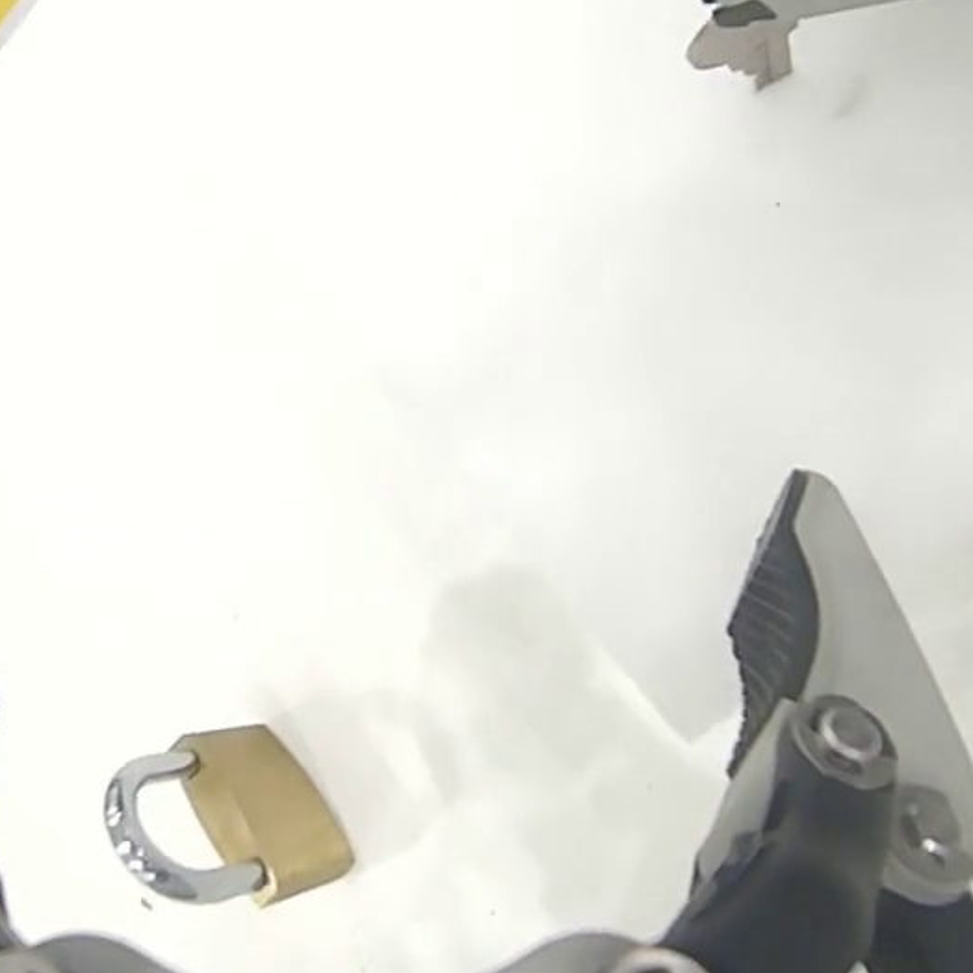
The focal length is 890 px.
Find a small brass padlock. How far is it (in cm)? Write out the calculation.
Location: (273, 830)
Opposite edges: (178, 739), (261, 903)
Size in pixels = √((261 - 178)² + (903 - 739)²) = 184 px
True size ≈ 4.2 cm
Distance = focal length × true size / size in pixels = 890 × 4.2 / 184 = 20.3 cm
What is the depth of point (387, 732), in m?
0.224
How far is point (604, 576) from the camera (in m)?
0.201
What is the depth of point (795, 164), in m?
0.195
